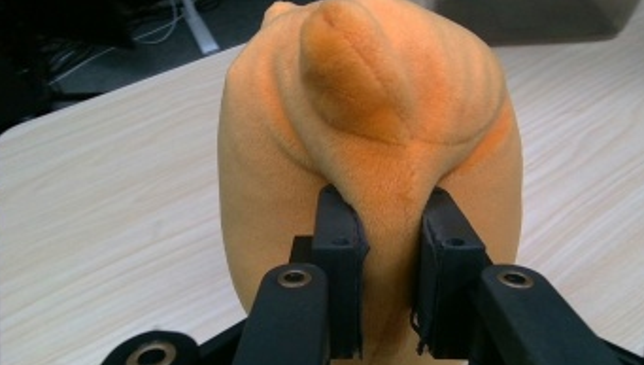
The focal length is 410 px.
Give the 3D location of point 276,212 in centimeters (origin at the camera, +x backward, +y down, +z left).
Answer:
(-11.2, 0.8, 1.2)

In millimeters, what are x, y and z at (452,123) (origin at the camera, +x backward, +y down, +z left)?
(-90, -13, -29)

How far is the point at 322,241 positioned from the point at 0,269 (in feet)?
1.090

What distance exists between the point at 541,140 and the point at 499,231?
251 mm

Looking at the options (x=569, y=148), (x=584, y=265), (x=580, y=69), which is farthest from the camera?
(x=580, y=69)

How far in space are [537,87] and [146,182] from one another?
363mm

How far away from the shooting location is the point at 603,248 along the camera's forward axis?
0.848ft

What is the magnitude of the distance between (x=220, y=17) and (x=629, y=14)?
1.918m

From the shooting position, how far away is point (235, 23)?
1.974 m

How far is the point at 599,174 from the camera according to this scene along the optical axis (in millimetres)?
300

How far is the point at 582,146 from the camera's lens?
0.322m

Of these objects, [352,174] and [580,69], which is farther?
[580,69]

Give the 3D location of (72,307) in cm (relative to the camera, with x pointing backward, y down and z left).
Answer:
(-28.1, 8.4, 16.7)

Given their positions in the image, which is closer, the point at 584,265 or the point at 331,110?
the point at 331,110

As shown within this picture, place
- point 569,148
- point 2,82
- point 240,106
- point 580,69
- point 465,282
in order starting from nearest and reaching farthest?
point 465,282 → point 240,106 → point 569,148 → point 580,69 → point 2,82

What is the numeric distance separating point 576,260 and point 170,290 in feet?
0.886

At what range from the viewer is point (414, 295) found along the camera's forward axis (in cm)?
9.5

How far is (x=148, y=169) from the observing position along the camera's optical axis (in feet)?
1.199

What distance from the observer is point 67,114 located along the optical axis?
43.8 cm

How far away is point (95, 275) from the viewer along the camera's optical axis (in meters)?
0.296

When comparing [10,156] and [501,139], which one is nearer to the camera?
[501,139]

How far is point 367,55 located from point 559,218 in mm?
259

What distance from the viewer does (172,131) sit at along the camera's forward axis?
0.397m
